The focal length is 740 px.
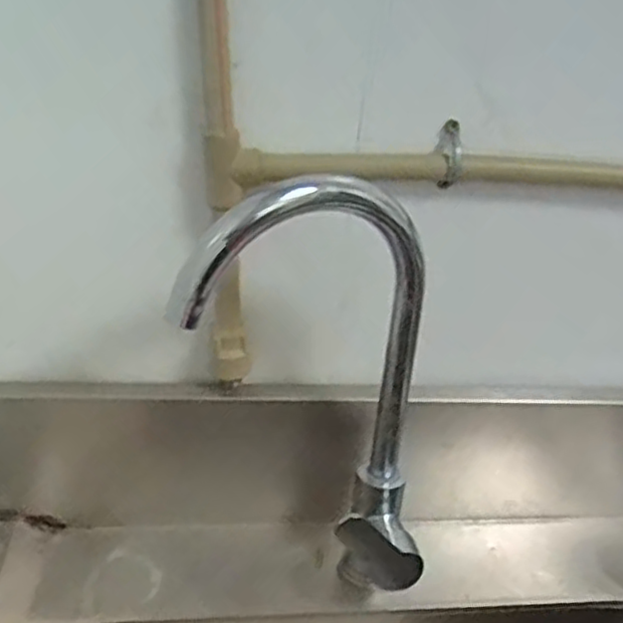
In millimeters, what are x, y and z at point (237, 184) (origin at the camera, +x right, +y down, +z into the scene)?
(-55, -95, 557)

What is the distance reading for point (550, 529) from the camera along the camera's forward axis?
0.75 metres

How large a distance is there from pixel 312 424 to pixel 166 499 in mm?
164

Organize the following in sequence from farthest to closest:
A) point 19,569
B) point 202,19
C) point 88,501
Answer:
point 88,501 → point 19,569 → point 202,19

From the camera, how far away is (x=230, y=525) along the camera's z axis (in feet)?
2.37

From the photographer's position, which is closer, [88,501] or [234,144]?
[234,144]

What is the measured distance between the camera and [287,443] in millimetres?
706

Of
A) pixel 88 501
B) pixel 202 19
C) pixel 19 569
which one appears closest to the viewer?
pixel 202 19

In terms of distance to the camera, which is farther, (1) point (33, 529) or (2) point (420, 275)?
(1) point (33, 529)

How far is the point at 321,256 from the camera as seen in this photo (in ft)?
2.13

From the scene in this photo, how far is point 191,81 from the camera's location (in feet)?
1.78

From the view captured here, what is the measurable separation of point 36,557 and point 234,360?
258 millimetres

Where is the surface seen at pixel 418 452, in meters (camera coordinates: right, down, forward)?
(0.105, 0.138, 0.713)

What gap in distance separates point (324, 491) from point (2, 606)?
11.44 inches

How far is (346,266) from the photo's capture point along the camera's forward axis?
0.65 metres

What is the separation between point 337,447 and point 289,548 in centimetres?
11.4

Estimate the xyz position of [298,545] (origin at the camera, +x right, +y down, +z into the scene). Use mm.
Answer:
(-12, 229, 714)

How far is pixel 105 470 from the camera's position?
28.03 inches

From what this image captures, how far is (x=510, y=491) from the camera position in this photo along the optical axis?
29.55 inches

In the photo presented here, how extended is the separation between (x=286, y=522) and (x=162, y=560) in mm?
122

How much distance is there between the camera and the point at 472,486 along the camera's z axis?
0.74m

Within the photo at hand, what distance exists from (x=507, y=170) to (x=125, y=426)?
0.42 m
